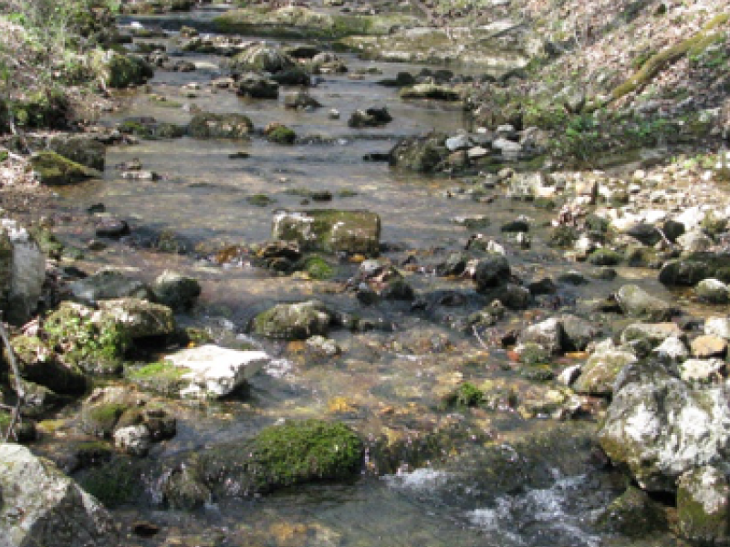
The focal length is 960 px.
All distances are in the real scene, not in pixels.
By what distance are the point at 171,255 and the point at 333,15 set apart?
70.6 feet

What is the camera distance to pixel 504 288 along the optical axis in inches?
364

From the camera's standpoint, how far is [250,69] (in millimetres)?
21438

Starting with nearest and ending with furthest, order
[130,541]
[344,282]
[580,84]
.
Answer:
[130,541] < [344,282] < [580,84]

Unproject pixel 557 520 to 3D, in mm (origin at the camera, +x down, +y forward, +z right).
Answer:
(1483, 5754, 1154)

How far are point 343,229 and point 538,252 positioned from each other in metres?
2.23

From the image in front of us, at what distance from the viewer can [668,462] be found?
5.93 metres

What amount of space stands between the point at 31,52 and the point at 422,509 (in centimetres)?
1319

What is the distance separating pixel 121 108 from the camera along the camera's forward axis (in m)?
17.0

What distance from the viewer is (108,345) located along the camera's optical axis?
23.7ft

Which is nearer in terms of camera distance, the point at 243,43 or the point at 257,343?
the point at 257,343

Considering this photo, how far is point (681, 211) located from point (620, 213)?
0.69 meters

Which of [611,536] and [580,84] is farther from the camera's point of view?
[580,84]

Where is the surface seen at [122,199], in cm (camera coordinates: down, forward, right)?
(-91, 1170, -296)

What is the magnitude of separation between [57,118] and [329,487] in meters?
10.6

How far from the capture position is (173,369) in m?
7.02

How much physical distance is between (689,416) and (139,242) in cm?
619

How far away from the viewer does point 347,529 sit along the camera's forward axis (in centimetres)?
546

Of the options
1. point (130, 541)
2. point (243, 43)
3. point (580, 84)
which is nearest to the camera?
point (130, 541)

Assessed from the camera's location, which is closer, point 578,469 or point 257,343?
point 578,469

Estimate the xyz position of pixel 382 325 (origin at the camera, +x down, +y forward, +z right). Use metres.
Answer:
(0.46, 8.40, 0.16)

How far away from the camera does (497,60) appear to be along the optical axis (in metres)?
24.2

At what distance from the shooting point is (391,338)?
320 inches
